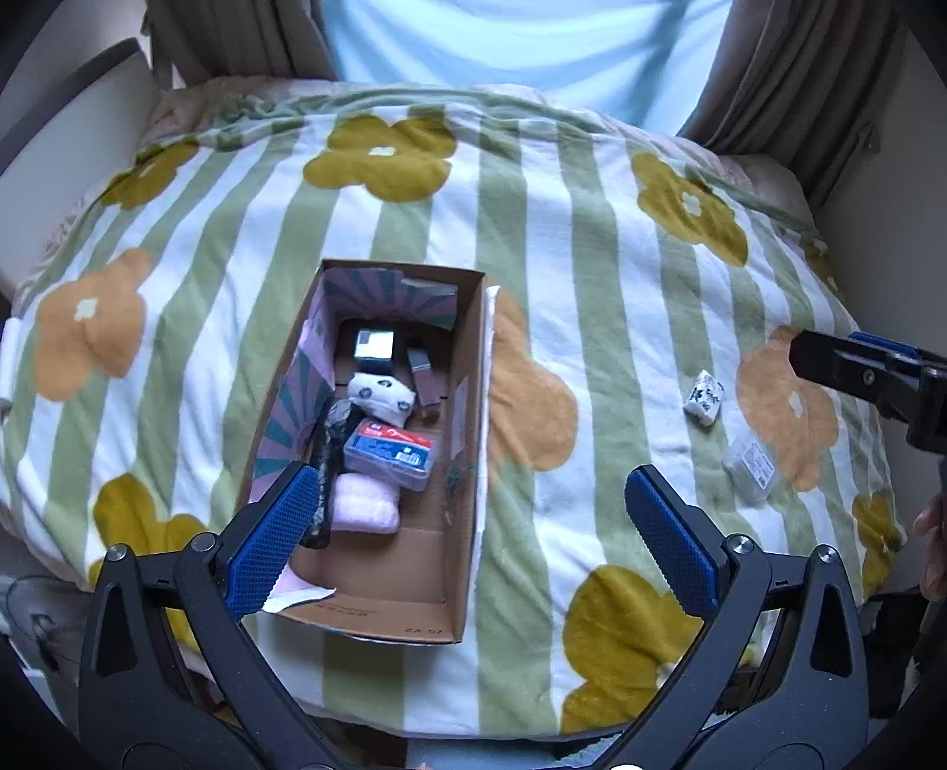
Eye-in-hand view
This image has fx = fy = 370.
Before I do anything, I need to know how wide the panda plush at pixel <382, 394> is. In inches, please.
About 1.7 inches
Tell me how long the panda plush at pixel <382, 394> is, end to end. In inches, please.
About 2.8 inches
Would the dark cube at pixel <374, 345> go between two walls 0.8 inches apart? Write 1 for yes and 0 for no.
0
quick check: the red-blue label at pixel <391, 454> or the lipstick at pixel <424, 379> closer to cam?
The red-blue label
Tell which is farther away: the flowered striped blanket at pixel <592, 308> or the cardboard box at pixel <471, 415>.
The flowered striped blanket
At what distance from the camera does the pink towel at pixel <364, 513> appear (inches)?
About 11.1 inches
